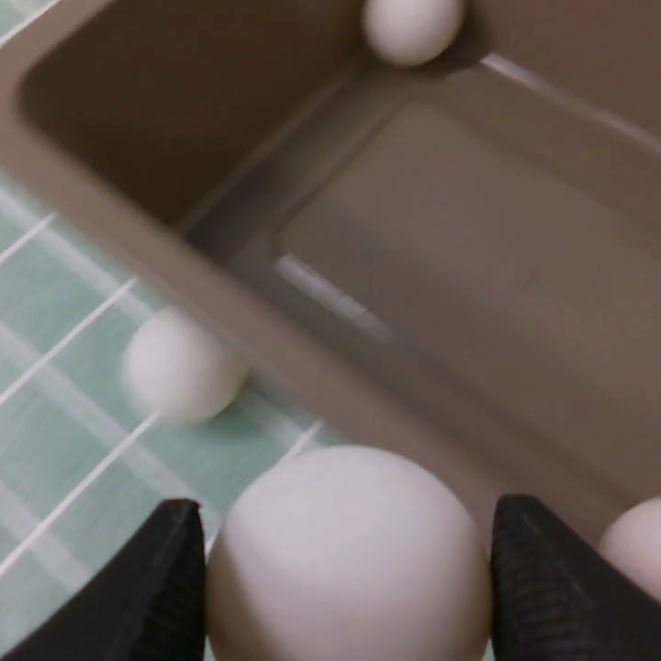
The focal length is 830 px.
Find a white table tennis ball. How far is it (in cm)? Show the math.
Location: (348, 567)
Opposite edges: (211, 553), (485, 553)
Apparent size = 485 - 211 = 274 px
Physical size ≈ 3.7 cm
Depth = focal length * physical size / apparent size = 830 * 3.7 / 274 = 11.2 cm
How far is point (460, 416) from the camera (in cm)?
28.1
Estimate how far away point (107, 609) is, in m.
0.087
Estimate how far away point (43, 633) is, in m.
0.083
